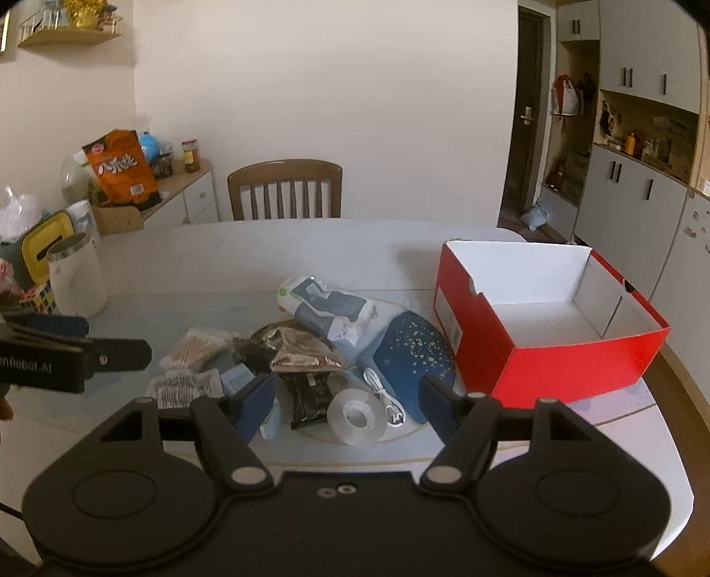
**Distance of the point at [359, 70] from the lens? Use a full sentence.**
In this image, the depth of the point at [359, 70] is roughly 108.9 cm.

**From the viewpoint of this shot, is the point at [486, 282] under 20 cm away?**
No

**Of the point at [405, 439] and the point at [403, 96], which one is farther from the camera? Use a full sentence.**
In this photo, of the point at [403, 96] and the point at [405, 439], the more distant one is the point at [403, 96].

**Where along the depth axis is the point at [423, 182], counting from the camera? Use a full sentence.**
The point at [423, 182] lies at roughly 132.1 cm from the camera.

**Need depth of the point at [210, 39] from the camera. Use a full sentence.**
The camera is separated from the point at [210, 39] by 91.3 cm.

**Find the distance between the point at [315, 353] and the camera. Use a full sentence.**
The point at [315, 353] has a depth from the camera of 34.8 cm.

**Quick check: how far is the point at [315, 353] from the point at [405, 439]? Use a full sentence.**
Measured in 3D, the distance from the point at [315, 353] to the point at [405, 439] is 12.9 cm.

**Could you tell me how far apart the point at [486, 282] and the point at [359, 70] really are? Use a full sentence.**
The real-world distance between the point at [486, 282] and the point at [359, 70] is approximately 113.8 cm.

